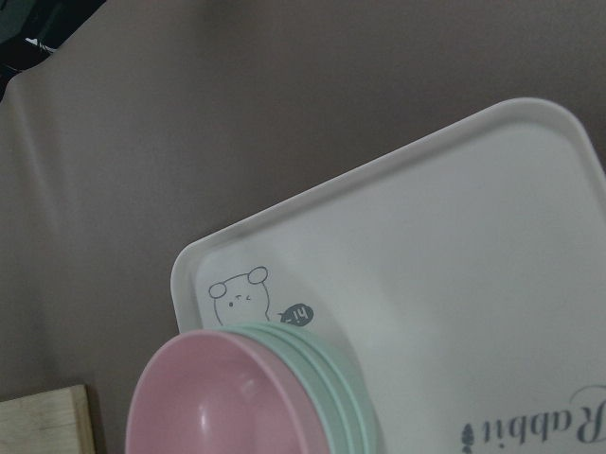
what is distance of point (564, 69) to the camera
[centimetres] about 24.1 cm
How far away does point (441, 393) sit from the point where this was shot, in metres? about 0.263 m
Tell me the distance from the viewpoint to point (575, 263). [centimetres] about 23.3 cm
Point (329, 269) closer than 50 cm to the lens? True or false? true
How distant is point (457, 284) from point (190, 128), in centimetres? about 25.2 cm
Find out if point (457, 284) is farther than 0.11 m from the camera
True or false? true
